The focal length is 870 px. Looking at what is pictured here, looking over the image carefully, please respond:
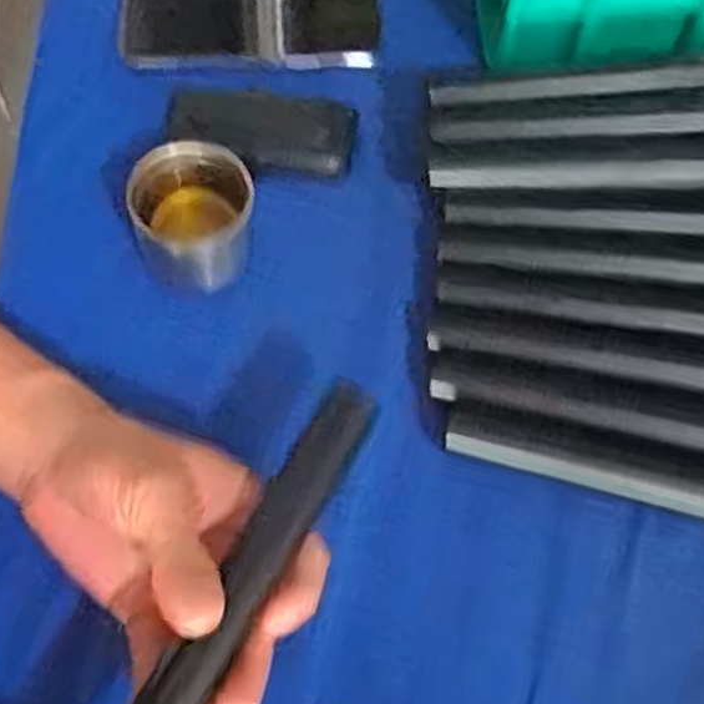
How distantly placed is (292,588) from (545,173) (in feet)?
0.840

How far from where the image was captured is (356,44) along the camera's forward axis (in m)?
0.543

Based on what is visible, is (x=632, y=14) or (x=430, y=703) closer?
(x=430, y=703)

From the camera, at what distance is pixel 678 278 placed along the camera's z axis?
469 millimetres

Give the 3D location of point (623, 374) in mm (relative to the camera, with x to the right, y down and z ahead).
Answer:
(135, 11, 440)

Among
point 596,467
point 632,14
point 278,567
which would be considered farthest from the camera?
point 632,14

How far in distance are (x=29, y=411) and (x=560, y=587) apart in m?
0.251

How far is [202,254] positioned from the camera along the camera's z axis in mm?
474

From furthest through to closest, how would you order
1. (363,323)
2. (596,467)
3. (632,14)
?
(632,14)
(363,323)
(596,467)

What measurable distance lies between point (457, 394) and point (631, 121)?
180 millimetres

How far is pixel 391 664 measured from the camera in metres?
0.389

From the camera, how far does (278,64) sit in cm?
54.2

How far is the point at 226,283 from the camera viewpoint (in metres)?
0.476

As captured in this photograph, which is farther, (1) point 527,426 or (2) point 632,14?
(2) point 632,14

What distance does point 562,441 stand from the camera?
42.1cm

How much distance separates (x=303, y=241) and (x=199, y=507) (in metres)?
0.181

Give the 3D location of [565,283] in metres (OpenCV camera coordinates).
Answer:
(0.112, -0.036, 0.464)

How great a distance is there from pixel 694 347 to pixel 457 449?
13.2 centimetres

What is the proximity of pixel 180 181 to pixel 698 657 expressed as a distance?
0.337 m

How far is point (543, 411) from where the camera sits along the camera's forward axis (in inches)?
16.94

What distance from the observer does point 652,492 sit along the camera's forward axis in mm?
415

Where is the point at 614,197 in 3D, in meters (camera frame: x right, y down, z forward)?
(0.139, -0.082, 0.470)

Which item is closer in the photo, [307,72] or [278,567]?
[278,567]
